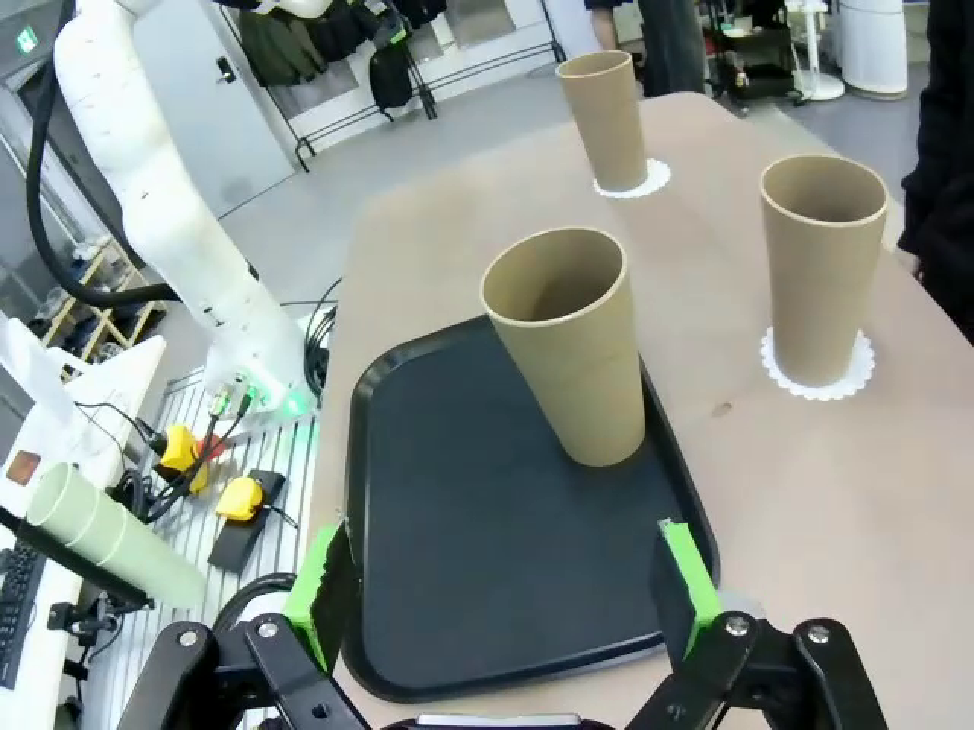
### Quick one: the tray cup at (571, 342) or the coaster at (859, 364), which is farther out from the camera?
the coaster

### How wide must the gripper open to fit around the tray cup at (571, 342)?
7.3 centimeters

